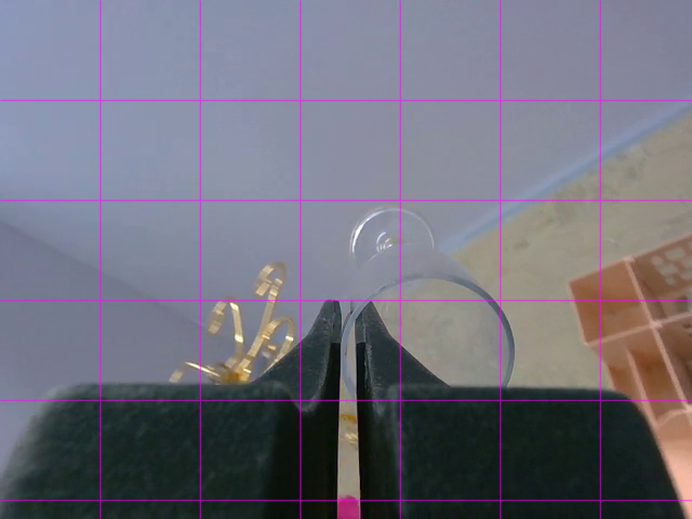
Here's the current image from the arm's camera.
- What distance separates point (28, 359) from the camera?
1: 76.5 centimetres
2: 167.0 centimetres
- 1: 76.5 centimetres
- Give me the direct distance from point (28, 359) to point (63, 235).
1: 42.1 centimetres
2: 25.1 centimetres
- 2: 25.1 centimetres
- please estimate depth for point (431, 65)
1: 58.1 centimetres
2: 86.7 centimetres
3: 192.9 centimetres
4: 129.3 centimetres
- 1: 58.1 centimetres
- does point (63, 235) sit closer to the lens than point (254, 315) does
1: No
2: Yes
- 2: Yes
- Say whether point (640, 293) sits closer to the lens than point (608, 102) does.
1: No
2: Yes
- 2: Yes
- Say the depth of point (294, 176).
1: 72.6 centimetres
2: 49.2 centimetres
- 1: 72.6 centimetres
